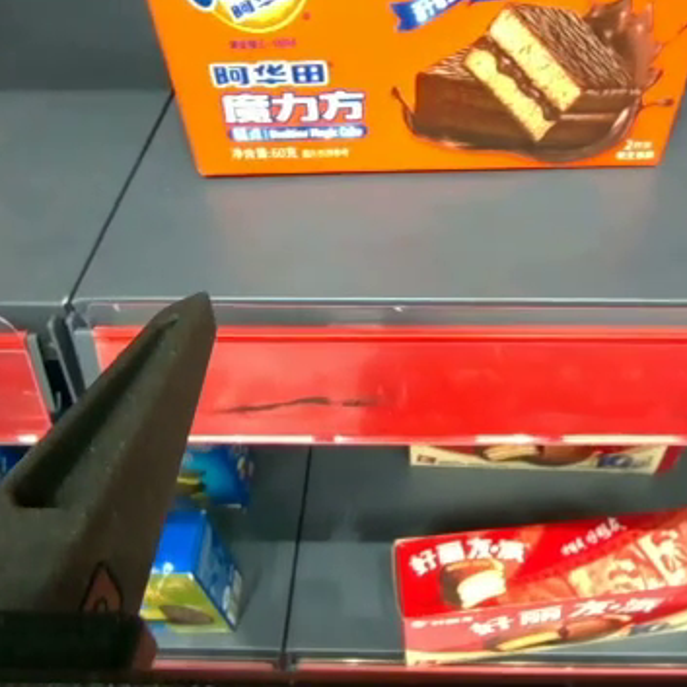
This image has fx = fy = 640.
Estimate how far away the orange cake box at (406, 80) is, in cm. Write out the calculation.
Physical size ≈ 17.3 cm
Edge pixels: (174, 80), (686, 80)
Size in the image = 686 − 174 = 512 px
Distance = focal length × physical size / size in the image = 640 × 17.3 / 512 = 21.6 cm
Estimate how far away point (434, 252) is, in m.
0.21
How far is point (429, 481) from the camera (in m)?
0.59
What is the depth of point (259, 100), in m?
0.22
